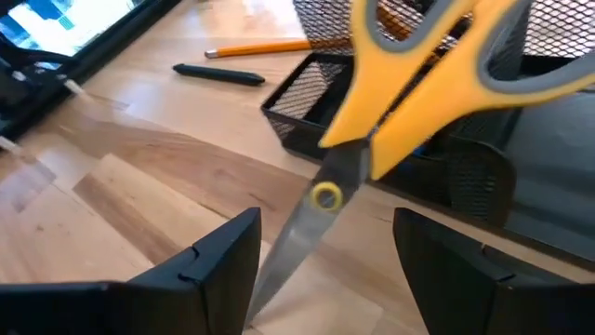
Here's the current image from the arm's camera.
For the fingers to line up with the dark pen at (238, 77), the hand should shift 6.9 cm left.
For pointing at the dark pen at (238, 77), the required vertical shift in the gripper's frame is up.
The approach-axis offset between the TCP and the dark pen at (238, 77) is 18.4 cm.
